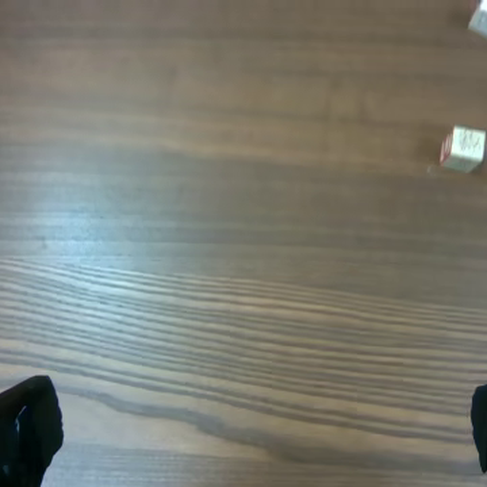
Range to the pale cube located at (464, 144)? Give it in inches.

The pale cube located at (464, 144) lies at roughly 16.0 inches from the camera.

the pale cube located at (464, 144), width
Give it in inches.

The pale cube located at (464, 144) measures 1.5 inches across.

